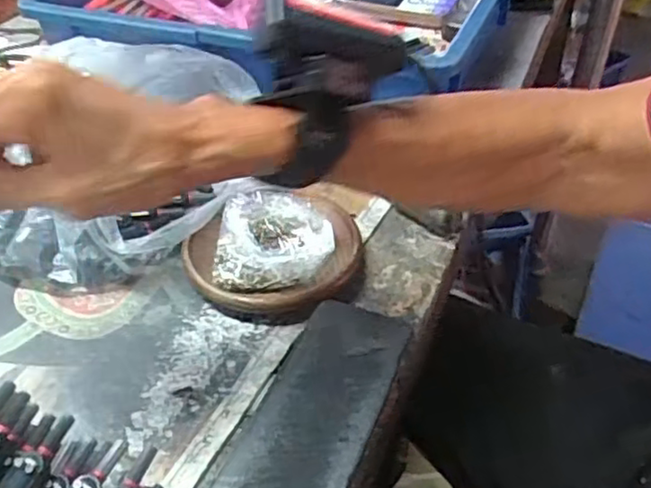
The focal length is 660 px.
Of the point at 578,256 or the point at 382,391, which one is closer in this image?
the point at 382,391

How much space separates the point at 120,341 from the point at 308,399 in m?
0.13

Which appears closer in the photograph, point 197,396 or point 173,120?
point 173,120

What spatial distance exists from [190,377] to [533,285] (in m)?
0.26

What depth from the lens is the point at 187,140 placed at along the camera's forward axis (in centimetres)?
27.5

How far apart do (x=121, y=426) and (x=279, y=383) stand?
88 millimetres

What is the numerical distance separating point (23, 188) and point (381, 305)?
0.739 feet

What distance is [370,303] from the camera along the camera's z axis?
413 mm

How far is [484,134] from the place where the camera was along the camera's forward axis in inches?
13.13

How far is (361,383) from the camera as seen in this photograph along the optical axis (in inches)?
14.04

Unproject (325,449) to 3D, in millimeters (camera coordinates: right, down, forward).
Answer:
(0, 101, 326)

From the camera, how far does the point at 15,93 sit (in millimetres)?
238

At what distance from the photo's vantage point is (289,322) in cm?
40.1

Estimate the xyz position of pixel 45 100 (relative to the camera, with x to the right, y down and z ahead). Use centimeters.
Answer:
(-10.6, -5.4, 24.2)

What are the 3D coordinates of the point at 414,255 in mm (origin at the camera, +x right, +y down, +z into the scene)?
(59, 8, 450)

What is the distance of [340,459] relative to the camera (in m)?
0.32

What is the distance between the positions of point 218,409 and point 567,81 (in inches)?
29.16

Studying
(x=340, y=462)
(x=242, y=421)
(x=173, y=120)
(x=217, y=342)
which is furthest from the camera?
(x=217, y=342)

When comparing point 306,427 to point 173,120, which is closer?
point 173,120

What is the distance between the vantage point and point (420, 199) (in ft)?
1.15

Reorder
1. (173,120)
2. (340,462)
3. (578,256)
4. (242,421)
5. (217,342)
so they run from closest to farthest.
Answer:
(173,120) < (340,462) < (242,421) < (217,342) < (578,256)

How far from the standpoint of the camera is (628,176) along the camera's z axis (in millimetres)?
334

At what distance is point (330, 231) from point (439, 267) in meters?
0.08
